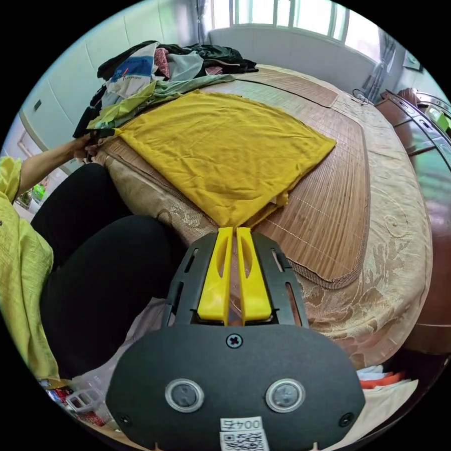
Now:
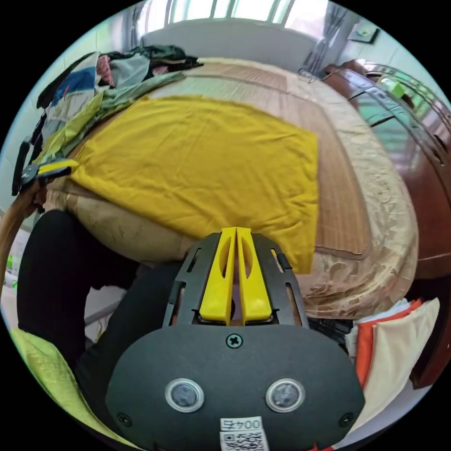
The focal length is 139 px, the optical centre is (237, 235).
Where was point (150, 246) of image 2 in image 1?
[153, 191]
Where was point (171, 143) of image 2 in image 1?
[197, 127]
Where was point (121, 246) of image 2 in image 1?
[138, 190]
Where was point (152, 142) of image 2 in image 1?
[185, 124]
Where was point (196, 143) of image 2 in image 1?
[214, 130]
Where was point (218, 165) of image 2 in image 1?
[220, 147]
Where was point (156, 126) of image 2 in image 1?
[194, 113]
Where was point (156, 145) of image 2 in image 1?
[186, 127]
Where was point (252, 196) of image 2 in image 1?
[232, 172]
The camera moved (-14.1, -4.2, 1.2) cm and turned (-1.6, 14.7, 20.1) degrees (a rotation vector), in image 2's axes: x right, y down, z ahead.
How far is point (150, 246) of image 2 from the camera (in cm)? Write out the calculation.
Match in image 1: (153, 191)
Lens distortion: too large to triangulate
Depth ≈ 21.1 cm
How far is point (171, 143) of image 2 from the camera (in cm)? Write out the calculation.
Match in image 1: (197, 127)
Lens distortion: too large to triangulate
Depth ≈ 24.5 cm
